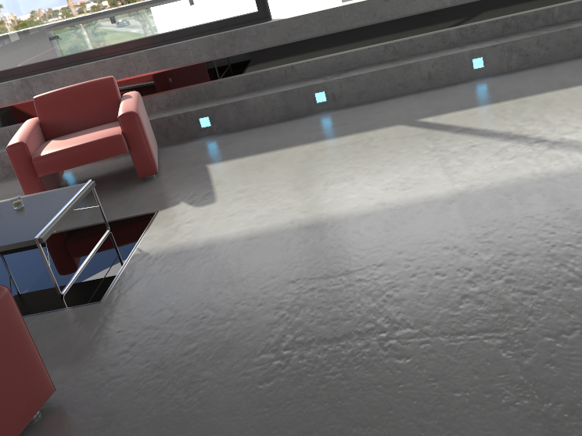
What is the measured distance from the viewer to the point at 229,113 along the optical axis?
737cm

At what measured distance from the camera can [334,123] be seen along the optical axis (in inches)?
266

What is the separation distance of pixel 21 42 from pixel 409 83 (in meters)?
4.30

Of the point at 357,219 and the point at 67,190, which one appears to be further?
the point at 67,190

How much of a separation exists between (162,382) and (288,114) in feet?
14.3

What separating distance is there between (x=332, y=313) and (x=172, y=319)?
96 cm

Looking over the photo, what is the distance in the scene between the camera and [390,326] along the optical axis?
3353 millimetres

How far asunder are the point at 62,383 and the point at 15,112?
513 centimetres

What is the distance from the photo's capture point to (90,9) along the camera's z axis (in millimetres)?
7597

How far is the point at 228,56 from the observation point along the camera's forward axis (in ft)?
24.6

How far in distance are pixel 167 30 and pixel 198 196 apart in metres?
2.70

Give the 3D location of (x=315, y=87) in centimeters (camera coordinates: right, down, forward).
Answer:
(26, -136, 718)

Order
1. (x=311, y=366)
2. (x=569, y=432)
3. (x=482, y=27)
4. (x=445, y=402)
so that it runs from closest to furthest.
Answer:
(x=569, y=432), (x=445, y=402), (x=311, y=366), (x=482, y=27)

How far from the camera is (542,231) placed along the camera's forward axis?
150 inches

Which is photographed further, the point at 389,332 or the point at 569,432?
the point at 389,332

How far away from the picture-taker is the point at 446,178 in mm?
4827

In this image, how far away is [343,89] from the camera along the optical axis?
716 centimetres

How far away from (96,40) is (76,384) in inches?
201

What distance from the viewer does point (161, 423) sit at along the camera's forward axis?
10.3 feet

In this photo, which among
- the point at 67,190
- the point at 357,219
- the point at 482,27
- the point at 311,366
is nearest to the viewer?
the point at 311,366

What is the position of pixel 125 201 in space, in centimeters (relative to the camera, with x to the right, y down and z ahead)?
(-143, -15, 612)

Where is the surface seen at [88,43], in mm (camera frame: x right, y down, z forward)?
(-2228, -1933, 7746)

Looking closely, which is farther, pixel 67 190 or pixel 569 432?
pixel 67 190
